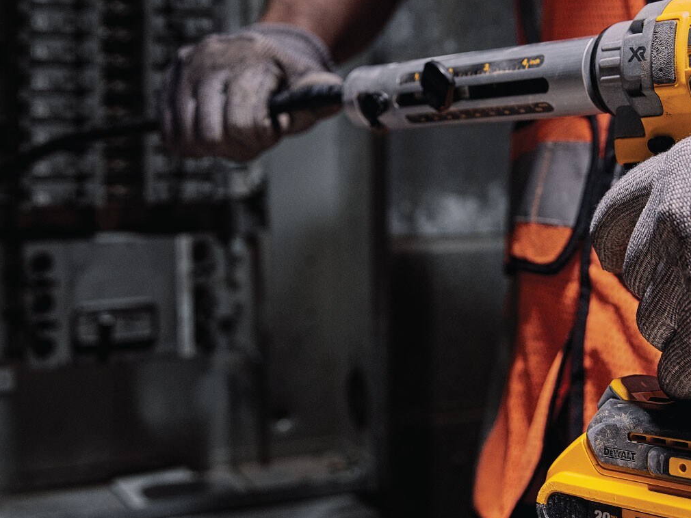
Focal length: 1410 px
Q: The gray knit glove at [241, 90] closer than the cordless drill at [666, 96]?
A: No.
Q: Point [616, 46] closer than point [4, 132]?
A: Yes.
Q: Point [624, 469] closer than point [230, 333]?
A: Yes.
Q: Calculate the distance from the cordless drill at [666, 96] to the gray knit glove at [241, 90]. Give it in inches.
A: 11.5 inches.
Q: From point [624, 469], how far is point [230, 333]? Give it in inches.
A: 18.6 inches.
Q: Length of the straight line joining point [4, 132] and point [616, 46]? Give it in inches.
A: 18.9 inches.
